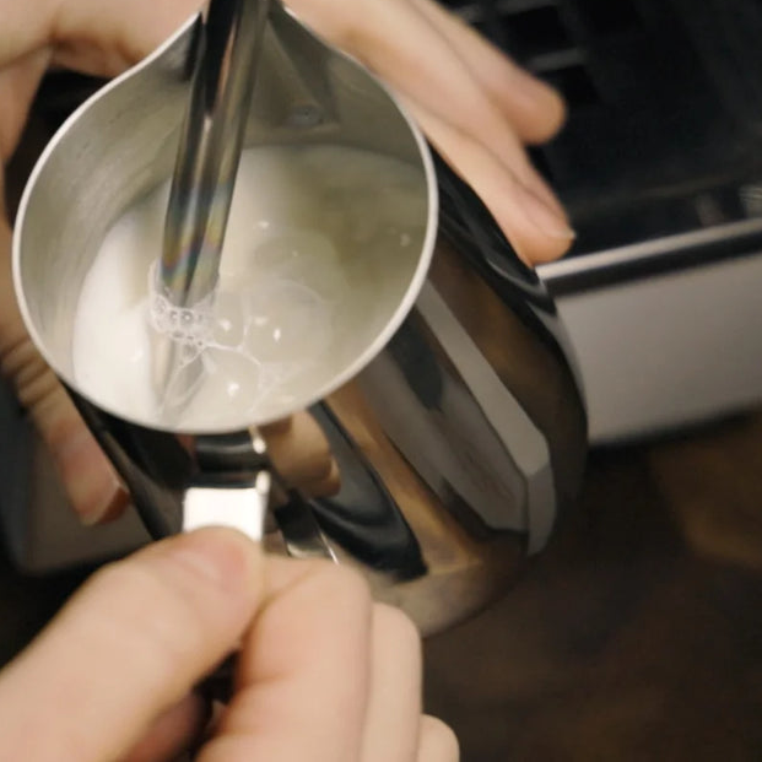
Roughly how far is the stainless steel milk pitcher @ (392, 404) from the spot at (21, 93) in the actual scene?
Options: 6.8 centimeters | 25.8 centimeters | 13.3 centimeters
13.3 centimeters
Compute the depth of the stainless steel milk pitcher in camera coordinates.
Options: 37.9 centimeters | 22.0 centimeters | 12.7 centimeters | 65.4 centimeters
37.9 centimeters
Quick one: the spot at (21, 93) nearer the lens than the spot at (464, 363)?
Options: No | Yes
No
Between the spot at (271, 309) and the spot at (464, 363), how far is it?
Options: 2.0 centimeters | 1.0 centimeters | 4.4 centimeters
4.4 centimeters
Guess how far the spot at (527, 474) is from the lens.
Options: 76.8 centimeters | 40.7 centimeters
40.7 centimeters
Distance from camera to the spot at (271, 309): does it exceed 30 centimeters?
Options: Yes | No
Yes
